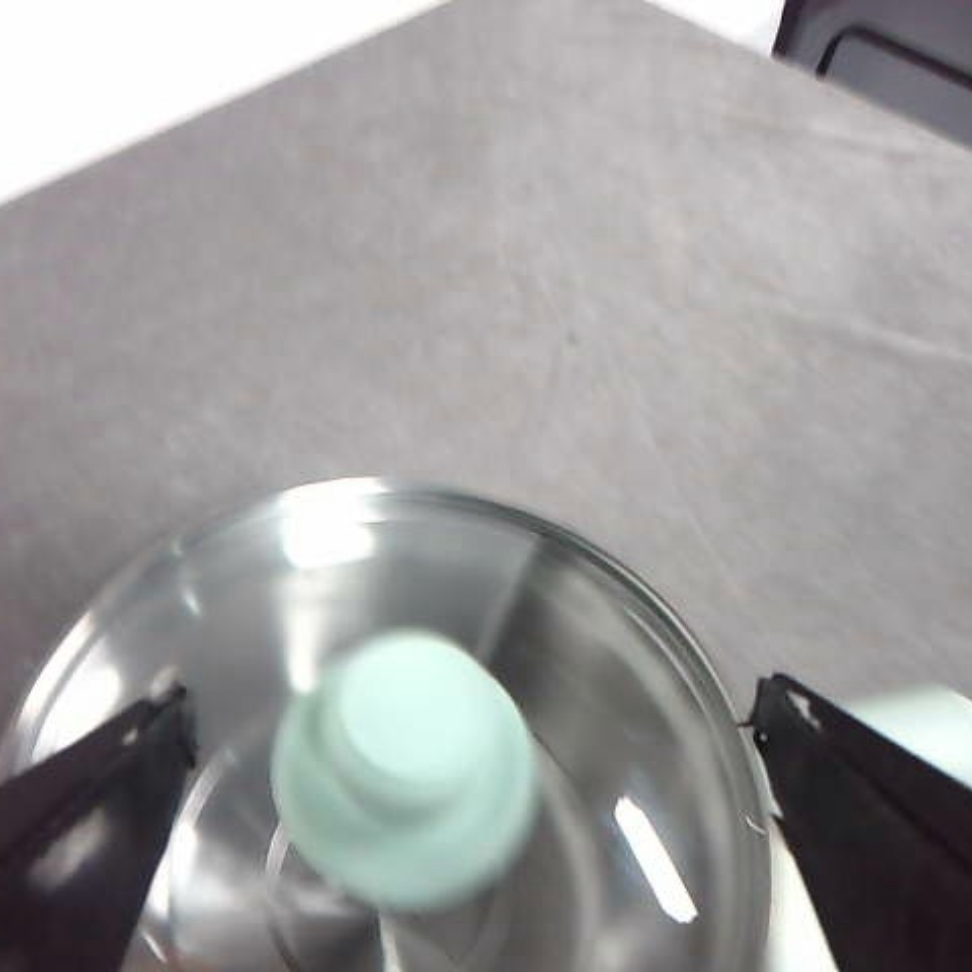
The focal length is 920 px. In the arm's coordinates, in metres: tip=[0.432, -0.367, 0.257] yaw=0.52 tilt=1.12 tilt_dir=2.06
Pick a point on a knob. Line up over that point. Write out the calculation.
Knob: pixel (406, 762)
Spot straight below the gripper: (465, 873)
Offset right in the image ≈ -0.011 m
Offset up in the image ≈ 0.009 m
Image right, in the arm's axes = (cos(yaw), sin(yaw)) = (cos(0.52), sin(0.52)) = (0.868, 0.497)
Image up, in the arm's axes = (-sin(yaw), cos(yaw)) = (-0.497, 0.868)
Move = offset right × image right + offset up × image up = -0.011 × (0.868, 0.497) + 0.009 × (-0.497, 0.868) = (-0.014, 0.002) m
New position = tip + move = (0.432, -0.367) + (-0.014, 0.002) = (0.418, -0.365) m
Length of the move = √((-0.014)² + 0.002²) = 0.014 m
Lined up before the move (within 0.02 m)? 0.014 < 0.02, so yes
